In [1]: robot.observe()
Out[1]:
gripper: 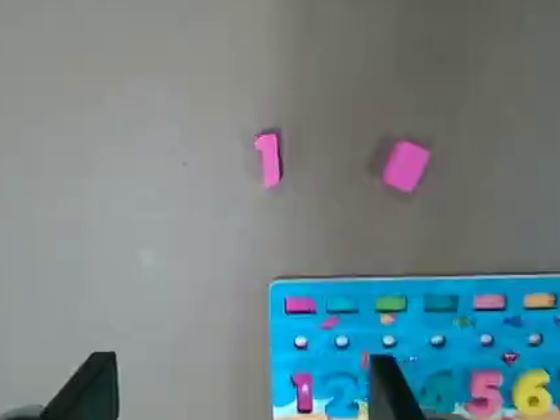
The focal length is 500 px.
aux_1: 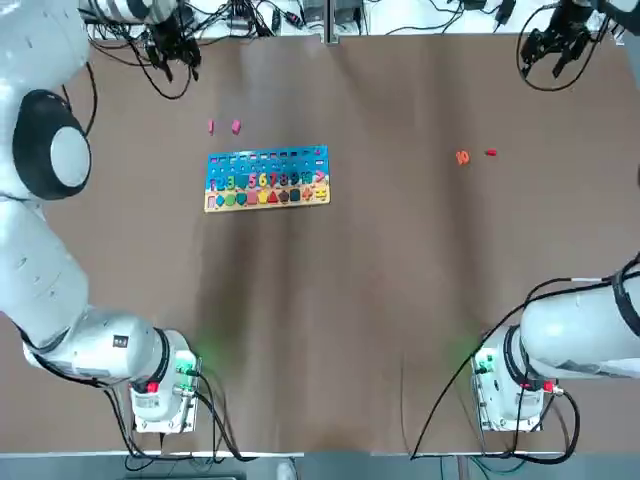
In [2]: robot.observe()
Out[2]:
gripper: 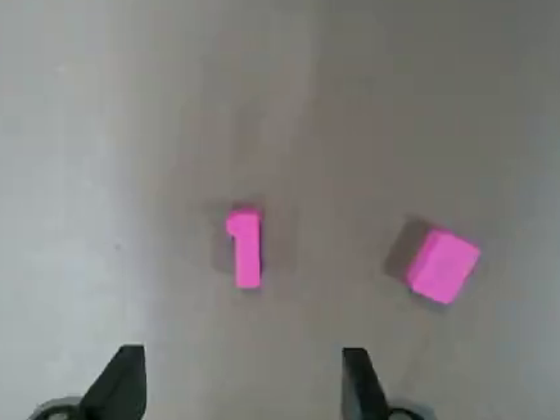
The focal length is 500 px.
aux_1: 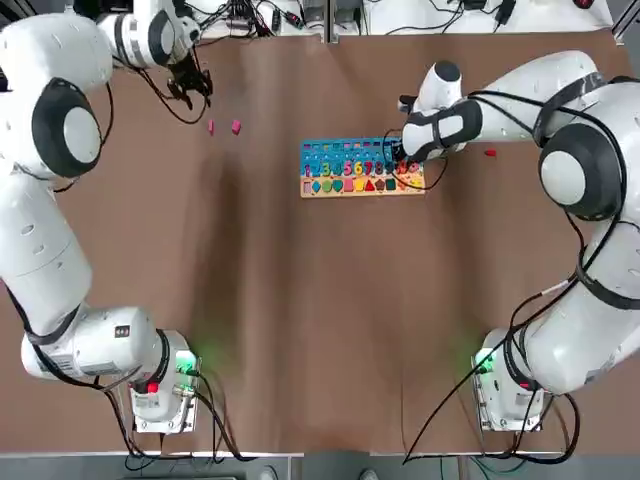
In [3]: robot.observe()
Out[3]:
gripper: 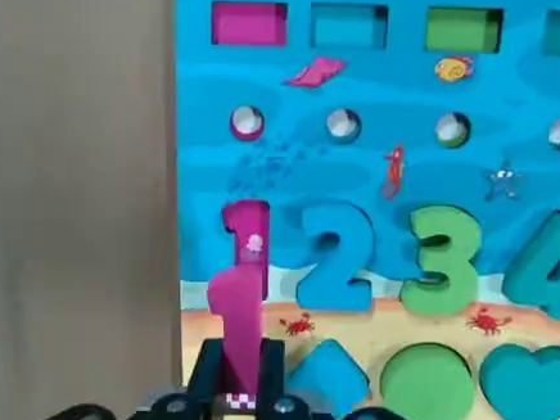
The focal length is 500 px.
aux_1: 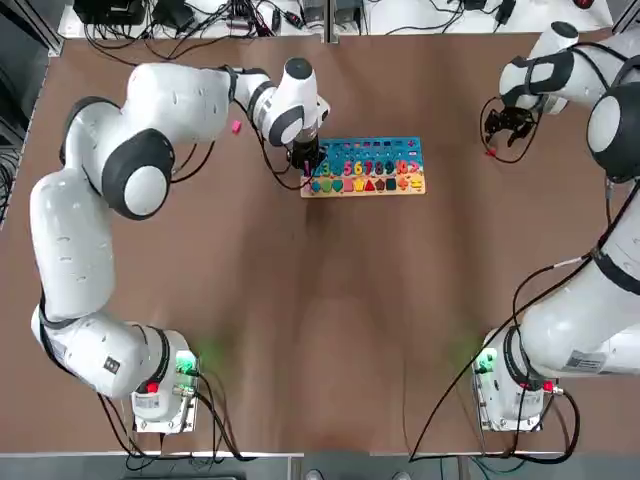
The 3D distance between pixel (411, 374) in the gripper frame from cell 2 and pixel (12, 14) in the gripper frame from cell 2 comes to 26.9 cm.
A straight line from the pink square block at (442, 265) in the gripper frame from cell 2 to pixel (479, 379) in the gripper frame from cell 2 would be 7.9 cm long.
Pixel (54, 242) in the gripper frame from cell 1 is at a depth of 39.0 cm.
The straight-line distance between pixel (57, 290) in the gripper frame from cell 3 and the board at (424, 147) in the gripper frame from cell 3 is 15.1 cm.
